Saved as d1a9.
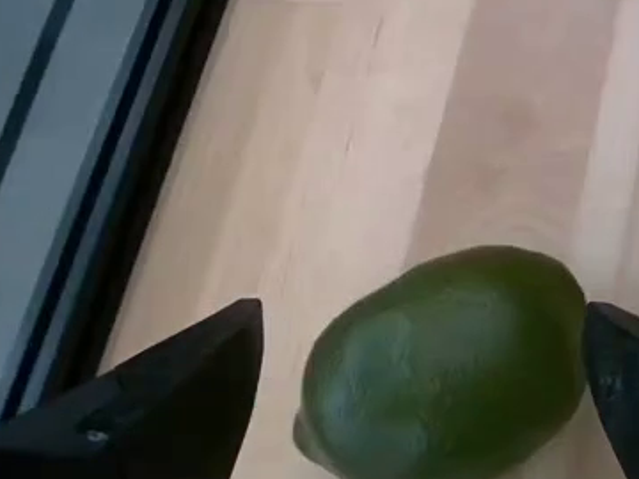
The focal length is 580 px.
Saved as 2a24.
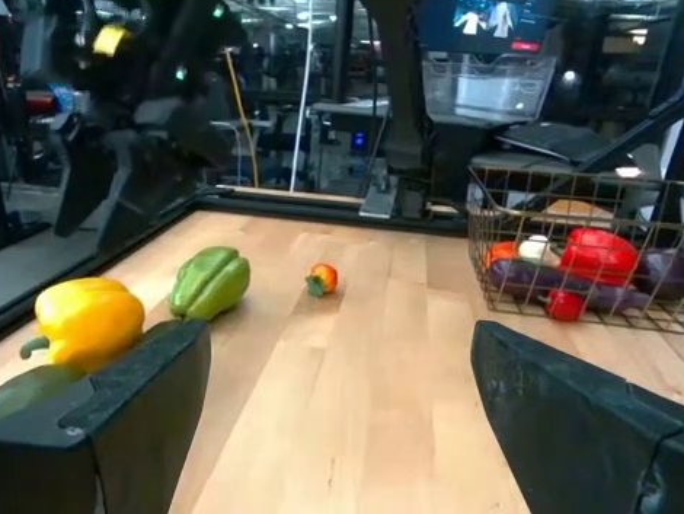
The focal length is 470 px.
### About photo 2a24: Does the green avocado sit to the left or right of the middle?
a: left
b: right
a

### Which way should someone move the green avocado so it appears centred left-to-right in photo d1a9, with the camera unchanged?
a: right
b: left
b

